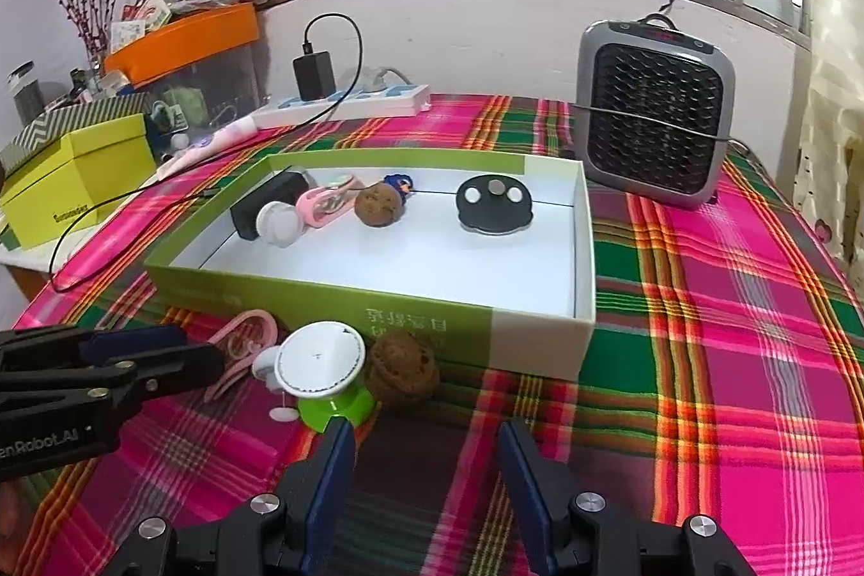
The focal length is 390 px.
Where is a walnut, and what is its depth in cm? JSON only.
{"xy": [404, 370], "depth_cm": 13.8}
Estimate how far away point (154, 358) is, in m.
0.13
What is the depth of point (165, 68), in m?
0.40
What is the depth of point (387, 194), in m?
0.23
